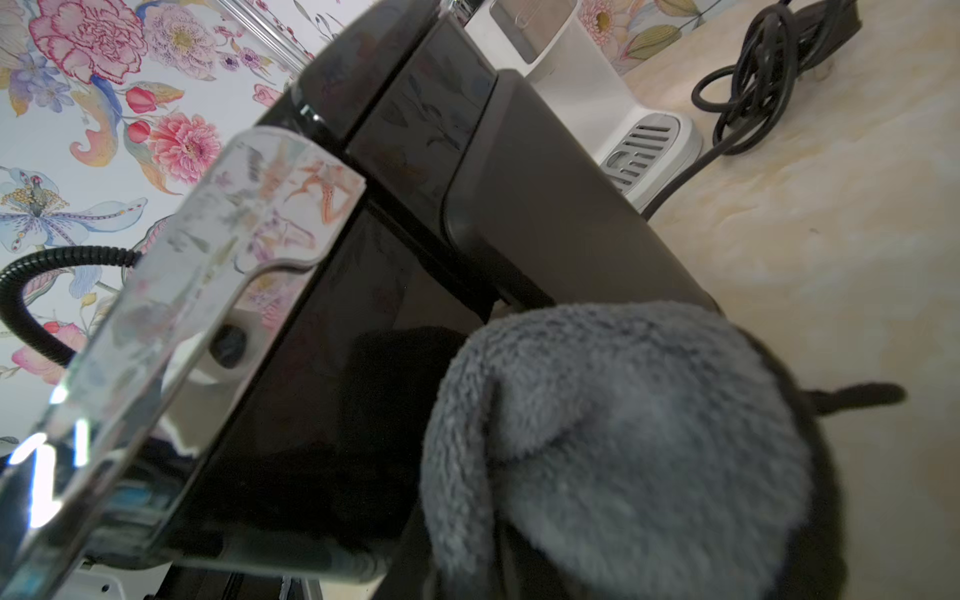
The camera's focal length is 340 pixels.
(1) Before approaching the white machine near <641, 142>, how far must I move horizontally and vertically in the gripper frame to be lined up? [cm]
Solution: Move 16.0 centimetres to the right and 6.1 centimetres up.
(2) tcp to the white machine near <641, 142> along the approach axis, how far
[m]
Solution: Still 0.279 metres.
